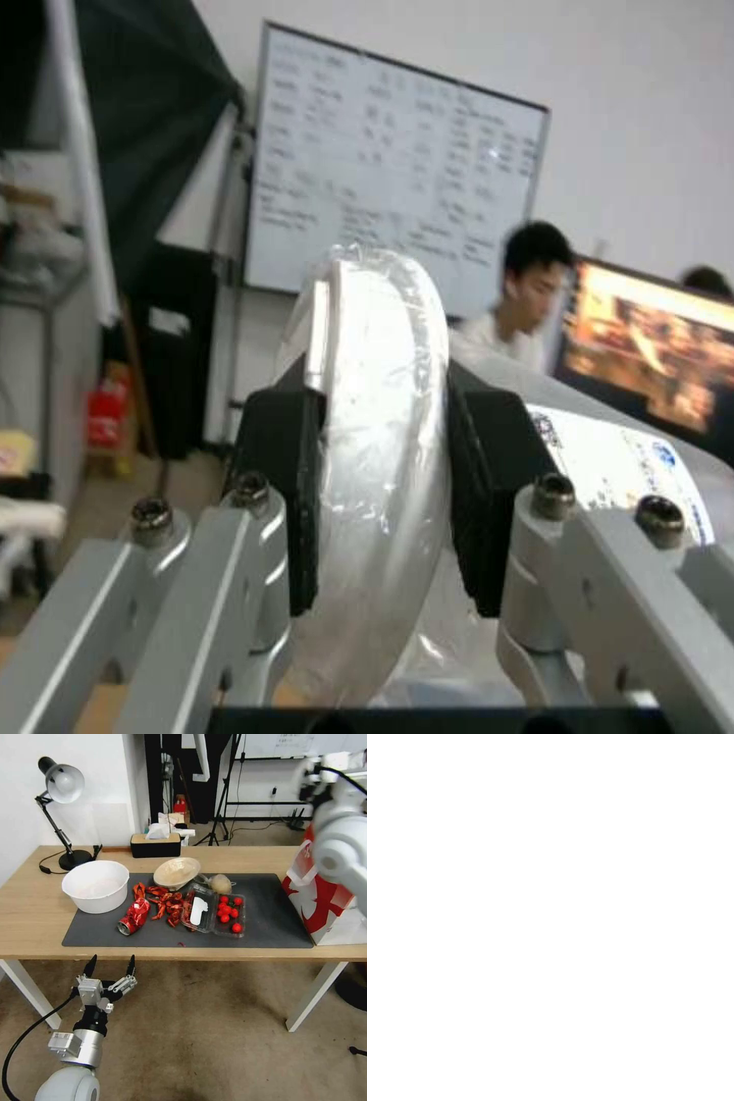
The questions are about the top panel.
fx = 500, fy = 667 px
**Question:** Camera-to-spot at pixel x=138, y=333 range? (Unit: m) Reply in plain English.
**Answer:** I'd estimate 2.41 m.

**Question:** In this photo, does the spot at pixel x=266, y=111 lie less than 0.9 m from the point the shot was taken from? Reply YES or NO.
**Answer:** NO

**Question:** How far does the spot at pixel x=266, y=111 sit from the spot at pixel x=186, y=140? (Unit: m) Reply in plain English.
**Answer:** Roughly 1.21 m.

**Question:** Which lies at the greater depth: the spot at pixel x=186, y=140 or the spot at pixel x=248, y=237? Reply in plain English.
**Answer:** I think the spot at pixel x=248, y=237.

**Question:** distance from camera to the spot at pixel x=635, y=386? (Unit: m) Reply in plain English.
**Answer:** It's 1.15 m away.

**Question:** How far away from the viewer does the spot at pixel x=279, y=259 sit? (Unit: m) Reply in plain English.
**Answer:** I'd say 2.33 m.

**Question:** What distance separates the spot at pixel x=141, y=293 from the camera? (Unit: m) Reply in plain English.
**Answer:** Roughly 2.35 m from the viewpoint.

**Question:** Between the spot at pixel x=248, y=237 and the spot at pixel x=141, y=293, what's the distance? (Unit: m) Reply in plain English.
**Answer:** About 0.59 m apart.

